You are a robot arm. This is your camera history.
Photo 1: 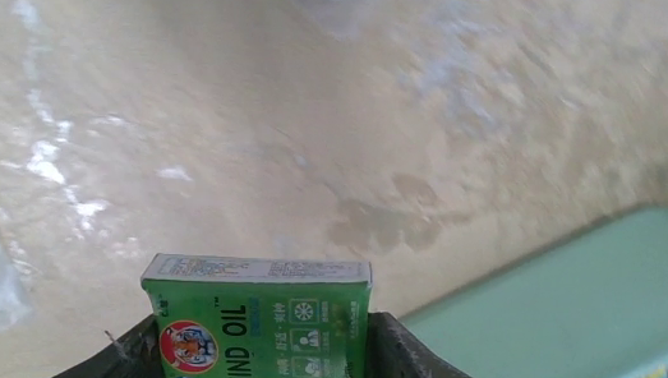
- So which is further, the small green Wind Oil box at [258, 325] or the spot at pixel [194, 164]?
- the spot at pixel [194, 164]
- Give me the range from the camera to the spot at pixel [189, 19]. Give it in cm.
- approximately 19 centimetres
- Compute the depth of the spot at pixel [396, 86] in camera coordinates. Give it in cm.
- approximately 23 centimetres
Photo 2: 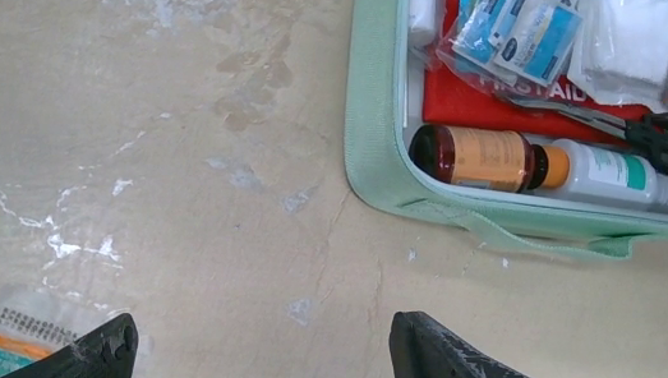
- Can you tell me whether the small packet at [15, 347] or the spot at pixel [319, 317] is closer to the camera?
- the small packet at [15, 347]
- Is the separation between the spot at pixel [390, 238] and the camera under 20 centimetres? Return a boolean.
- false
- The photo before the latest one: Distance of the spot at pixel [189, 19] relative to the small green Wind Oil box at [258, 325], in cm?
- approximately 12 centimetres
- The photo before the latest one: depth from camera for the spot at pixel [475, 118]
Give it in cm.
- approximately 25 centimetres
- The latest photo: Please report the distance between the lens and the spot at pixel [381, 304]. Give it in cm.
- approximately 36 centimetres
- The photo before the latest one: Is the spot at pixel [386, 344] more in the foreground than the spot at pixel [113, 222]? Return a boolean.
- true
